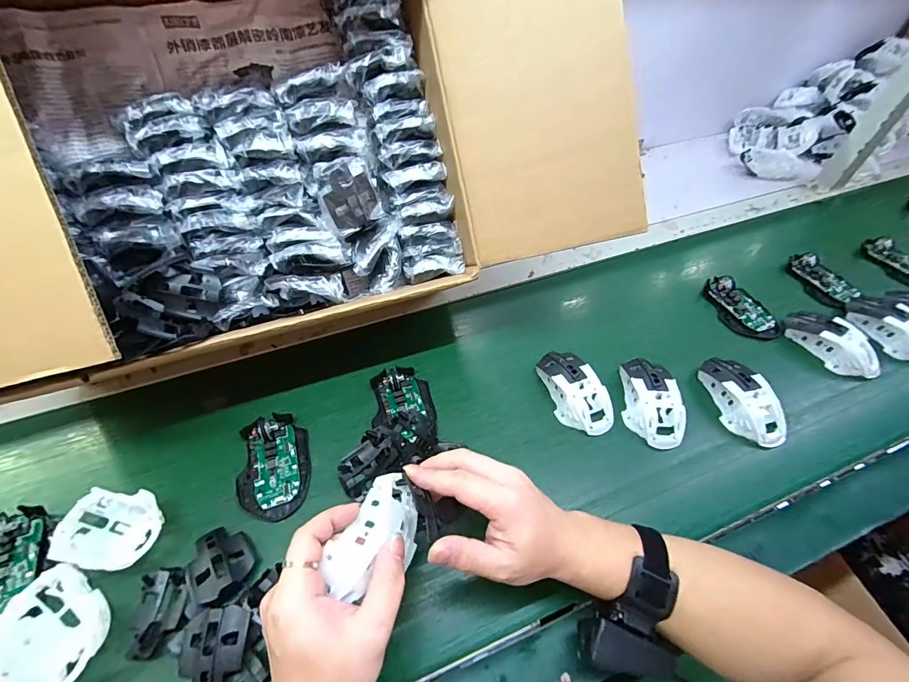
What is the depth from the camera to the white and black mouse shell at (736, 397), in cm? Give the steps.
Edge pixels: (721, 358), (768, 448)
Physical size across the line of sight ~ 12.2 cm
Apparent size = sqrt((768 - 721)**2 + (448 - 358)**2) = 102 px
Focal length ~ 400 px
Distance from the camera = focal length * physical size / apparent size = 400 * 12.2 / 102 = 47.8 cm
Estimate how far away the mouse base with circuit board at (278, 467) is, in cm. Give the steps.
Edge pixels: (274, 412), (274, 522)
Physical size across the line of sight ~ 12.0 cm
Apparent size = 522 - 412 = 110 px
Distance from the camera = focal length * physical size / apparent size = 400 * 12.0 / 110 = 43.6 cm
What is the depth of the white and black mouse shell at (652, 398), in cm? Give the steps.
Edge pixels: (653, 362), (653, 448)
Physical size across the line of sight ~ 10.3 cm
Apparent size = 448 - 362 = 86 px
Distance from the camera = focal length * physical size / apparent size = 400 * 10.3 / 86 = 47.9 cm
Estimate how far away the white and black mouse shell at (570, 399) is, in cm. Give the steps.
Edge pixels: (558, 352), (594, 436)
Physical size across the line of sight ~ 11.2 cm
Apparent size = sqrt((594 - 558)**2 + (436 - 352)**2) = 91 px
Distance from the camera = focal length * physical size / apparent size = 400 * 11.2 / 91 = 49.2 cm
